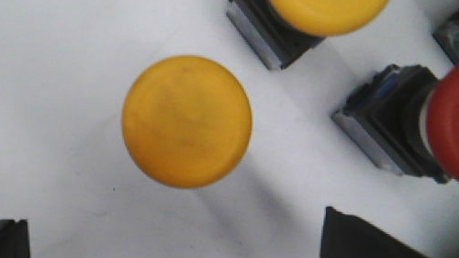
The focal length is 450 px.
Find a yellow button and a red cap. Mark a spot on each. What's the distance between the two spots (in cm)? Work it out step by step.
Yellow button: at (187, 113), depth ≈ 12.9 cm
Red cap: at (448, 106), depth ≈ 13.0 cm
Offset across the image ≈ 7.5 cm
Depth offset = 13.0 − 12.9 = 0.1 cm
Straight-line distance = √(offset across the image² + depth offset²) = √(7.5² + 0.1²) = 7.5 cm
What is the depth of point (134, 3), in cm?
20.2
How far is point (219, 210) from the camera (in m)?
0.21
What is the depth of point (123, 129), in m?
0.13
